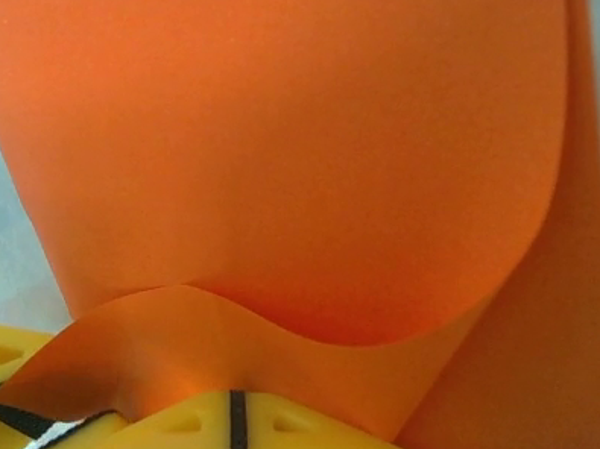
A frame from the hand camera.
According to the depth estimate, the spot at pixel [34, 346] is 4.2 inches from the camera.
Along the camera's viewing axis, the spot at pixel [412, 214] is 2.5 inches out.
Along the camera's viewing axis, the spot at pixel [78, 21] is 3.0 inches out.
